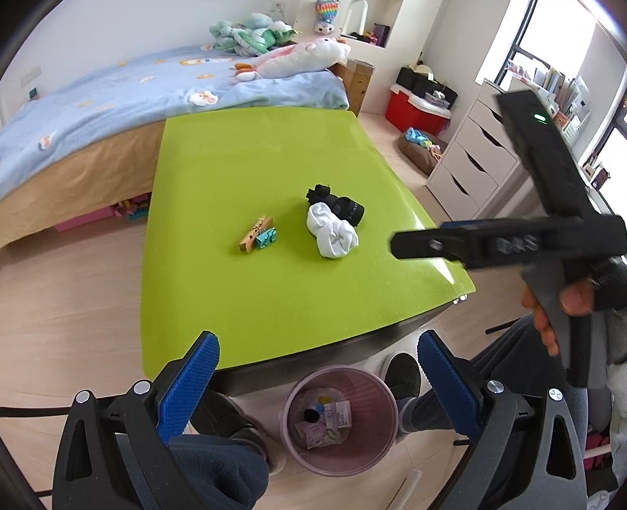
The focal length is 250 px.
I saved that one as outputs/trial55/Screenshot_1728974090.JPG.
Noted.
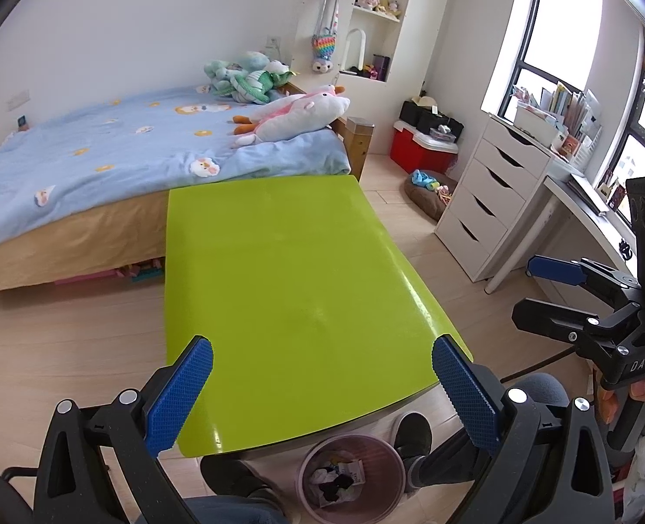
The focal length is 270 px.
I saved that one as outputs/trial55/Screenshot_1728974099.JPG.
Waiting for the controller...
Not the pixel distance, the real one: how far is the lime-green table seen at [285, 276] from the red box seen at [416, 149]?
1545 mm
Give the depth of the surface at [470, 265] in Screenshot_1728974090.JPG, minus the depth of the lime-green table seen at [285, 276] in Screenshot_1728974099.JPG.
-347 mm
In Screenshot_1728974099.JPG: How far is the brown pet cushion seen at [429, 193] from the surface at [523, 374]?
1069 mm
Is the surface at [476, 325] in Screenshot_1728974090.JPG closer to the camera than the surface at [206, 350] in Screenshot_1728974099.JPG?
no
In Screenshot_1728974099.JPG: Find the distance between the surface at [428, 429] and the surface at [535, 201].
876 mm
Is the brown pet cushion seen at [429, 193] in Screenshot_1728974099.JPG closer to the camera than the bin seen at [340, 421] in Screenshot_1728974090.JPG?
no
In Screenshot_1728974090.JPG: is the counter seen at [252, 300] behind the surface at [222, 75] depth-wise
no
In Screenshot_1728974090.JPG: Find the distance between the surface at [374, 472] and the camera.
430 mm
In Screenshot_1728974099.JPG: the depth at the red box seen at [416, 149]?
1600 mm
